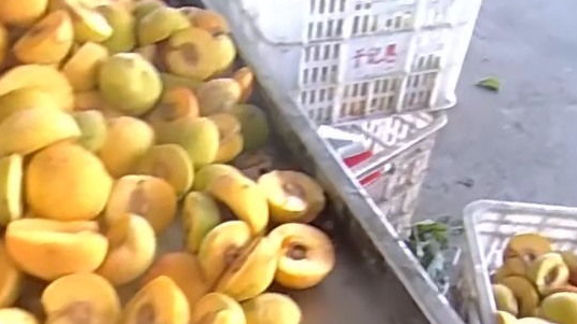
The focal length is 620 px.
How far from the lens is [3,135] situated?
59.0 centimetres

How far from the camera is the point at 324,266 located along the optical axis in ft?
1.818

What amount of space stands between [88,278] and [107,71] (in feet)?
0.940

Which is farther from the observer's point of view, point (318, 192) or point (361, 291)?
point (318, 192)

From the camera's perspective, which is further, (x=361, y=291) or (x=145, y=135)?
(x=145, y=135)

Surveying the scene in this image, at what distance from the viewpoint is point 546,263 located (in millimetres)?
830

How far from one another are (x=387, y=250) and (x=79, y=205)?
0.284m

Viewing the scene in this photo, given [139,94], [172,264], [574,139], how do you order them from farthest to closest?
[574,139]
[139,94]
[172,264]

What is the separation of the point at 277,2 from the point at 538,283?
0.513 meters

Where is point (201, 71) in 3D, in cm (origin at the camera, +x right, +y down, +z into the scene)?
(-10.7, -11.0, 77.5)

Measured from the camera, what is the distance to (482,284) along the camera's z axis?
0.755 meters

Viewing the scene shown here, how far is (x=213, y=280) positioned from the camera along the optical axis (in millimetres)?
543

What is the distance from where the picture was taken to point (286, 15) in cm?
84.9

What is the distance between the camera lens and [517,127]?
1.555 m

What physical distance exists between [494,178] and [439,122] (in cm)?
42.2

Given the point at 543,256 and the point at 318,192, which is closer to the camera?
the point at 318,192

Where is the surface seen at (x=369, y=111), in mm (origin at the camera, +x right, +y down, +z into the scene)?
(132, -81, 1014)

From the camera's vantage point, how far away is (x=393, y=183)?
41.00 inches

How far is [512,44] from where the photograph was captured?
6.563ft

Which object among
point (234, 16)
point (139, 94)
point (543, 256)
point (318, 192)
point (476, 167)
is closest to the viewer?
point (318, 192)

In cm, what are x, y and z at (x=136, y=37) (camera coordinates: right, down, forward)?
(-18.7, -15.3, 78.5)

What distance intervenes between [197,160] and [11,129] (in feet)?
0.612

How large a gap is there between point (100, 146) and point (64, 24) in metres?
0.134
